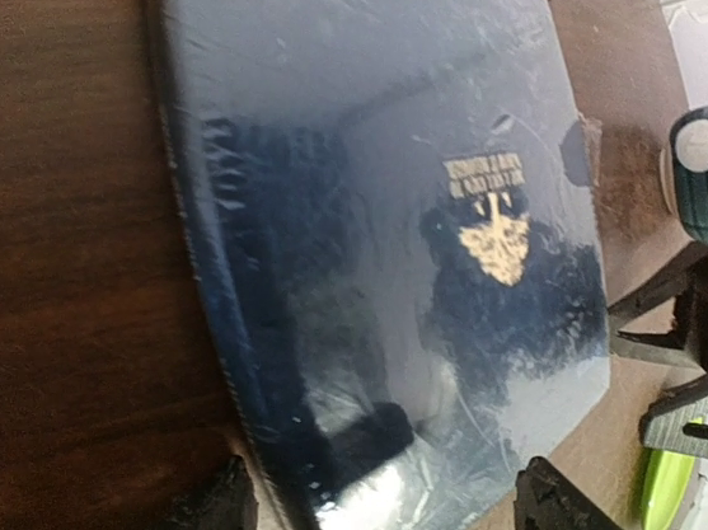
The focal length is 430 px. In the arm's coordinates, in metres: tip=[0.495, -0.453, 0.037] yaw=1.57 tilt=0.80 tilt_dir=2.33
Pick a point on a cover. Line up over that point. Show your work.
Cover: at (378, 158)
Going straight down, the gripper lands at: (378, 478)
Gap right in the picture ≈ -0.004 m
Gap up in the picture ≈ 0.077 m
Picture right, in the arm's axes = (cos(yaw), sin(yaw)) = (cos(1.57), sin(1.57)) = (0.001, 1.000)
Picture up, in the arm's axes = (-sin(yaw), cos(yaw)) = (-1.000, 0.001)
Move = gap right · picture right + gap up · picture up = -0.004 · (0.001, 1.000) + 0.077 · (-1.000, 0.001) = (-0.077, -0.004) m
Target = tip + move = (0.495, -0.453) + (-0.077, -0.004) = (0.418, -0.457) m
Distance to move = √((-0.077)² + (-0.004)²) = 0.077 m
Lined up to begin with (within 0.02 m)? 0.077 ≥ 0.02, so no
